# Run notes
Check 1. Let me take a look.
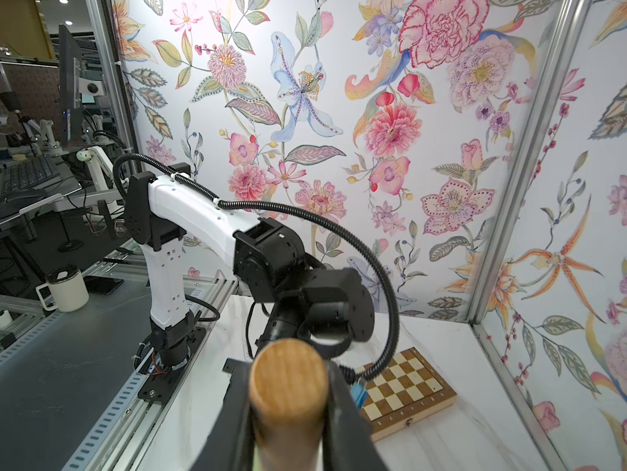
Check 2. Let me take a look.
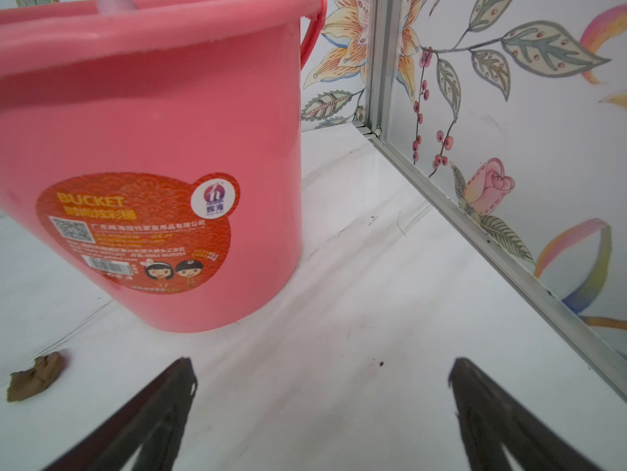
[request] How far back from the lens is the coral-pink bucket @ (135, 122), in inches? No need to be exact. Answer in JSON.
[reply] {"value_in": 4}
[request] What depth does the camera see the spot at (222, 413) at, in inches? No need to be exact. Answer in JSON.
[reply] {"value_in": 7}
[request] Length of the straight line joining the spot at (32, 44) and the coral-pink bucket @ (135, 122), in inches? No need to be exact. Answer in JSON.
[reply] {"value_in": 1}
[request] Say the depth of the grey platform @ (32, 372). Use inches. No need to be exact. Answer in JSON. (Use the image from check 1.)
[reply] {"value_in": 22}
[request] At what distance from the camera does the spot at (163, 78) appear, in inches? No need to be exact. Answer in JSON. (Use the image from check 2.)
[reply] {"value_in": 4}
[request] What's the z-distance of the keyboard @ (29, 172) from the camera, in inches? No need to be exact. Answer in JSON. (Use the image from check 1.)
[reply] {"value_in": 25}
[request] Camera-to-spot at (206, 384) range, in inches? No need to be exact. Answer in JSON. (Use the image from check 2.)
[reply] {"value_in": 7}
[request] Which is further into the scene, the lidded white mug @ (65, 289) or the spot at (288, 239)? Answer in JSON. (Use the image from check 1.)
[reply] {"value": "lidded white mug @ (65, 289)"}
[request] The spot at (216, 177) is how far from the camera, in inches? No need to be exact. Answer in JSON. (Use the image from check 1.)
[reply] {"value_in": 30}
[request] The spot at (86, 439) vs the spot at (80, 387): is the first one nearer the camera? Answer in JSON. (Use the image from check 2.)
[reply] {"value": true}
